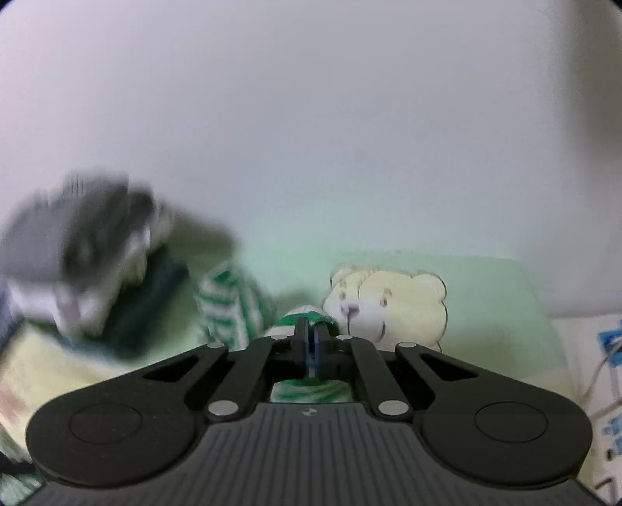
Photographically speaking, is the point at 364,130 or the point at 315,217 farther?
the point at 315,217

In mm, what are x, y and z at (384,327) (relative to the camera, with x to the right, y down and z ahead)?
(85, 84, 301)

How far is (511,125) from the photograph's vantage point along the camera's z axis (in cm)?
27.6

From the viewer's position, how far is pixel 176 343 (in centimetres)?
29.8

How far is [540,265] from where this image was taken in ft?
1.248

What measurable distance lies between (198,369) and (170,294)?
317 mm

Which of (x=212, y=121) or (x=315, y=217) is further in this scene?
(x=315, y=217)

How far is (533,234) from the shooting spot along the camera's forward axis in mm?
354

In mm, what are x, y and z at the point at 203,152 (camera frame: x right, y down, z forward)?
(-147, -138, 371)

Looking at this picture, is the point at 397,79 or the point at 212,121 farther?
the point at 212,121

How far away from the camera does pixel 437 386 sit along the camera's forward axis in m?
0.061

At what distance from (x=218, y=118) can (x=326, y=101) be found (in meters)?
0.143

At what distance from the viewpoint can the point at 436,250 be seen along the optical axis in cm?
38.7

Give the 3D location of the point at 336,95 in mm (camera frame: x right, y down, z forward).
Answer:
(35, -184, 306)

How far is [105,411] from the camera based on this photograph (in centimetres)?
4.5

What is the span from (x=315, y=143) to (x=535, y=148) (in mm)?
311

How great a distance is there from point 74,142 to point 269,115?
37.9cm

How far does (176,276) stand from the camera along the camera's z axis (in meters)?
0.359

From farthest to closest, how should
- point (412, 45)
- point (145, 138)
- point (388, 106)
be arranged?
1. point (145, 138)
2. point (388, 106)
3. point (412, 45)

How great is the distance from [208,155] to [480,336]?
0.418 metres

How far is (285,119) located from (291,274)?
7.93 inches

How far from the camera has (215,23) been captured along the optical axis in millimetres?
257

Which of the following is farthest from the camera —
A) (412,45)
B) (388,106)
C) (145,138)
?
(145,138)
